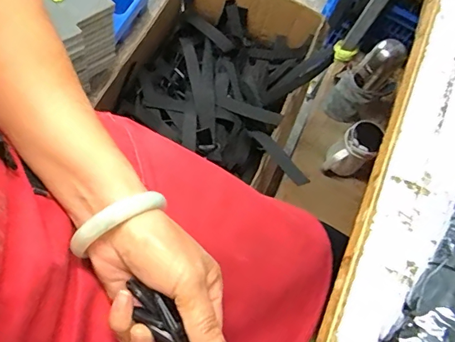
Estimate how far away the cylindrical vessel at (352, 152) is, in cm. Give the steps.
Edge pixels: (328, 176), (378, 125)
Real span ≈ 15.3 cm
Span in the image = √((378 - 328)² + (176 - 125)²) = 71 px
Focal length ≈ 450 px
Depth = focal length · real span / span in the image = 450 · 15.3 / 71 = 97.0 cm
